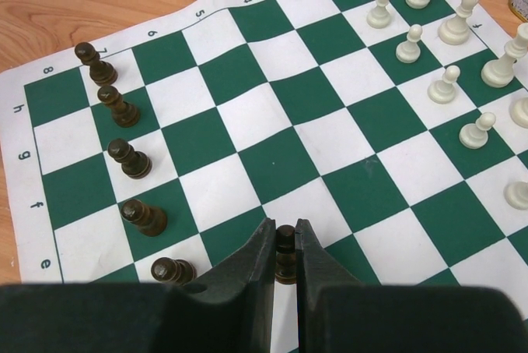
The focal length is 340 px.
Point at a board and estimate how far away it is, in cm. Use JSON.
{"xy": [292, 128], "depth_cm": 20.7}
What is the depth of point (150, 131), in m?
0.21
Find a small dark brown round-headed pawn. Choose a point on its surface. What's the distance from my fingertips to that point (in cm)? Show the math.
Where the fingertips would meet: at (286, 229), depth ≈ 14.9 cm
Small dark brown round-headed pawn: at (137, 164), depth ≈ 18.9 cm
Ahead = object depth - fingertip depth = 18.9 - 14.9 = 4.0 cm
Right of the fingertips ≈ -8.6 cm
Down from the fingertips ≈ -3.1 cm
Distance = √(ahead² + right² + down²) = √(4.0² + (-8.6)² + (-3.1)²) = 10.0 cm
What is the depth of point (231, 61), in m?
0.23
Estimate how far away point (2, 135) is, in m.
0.21
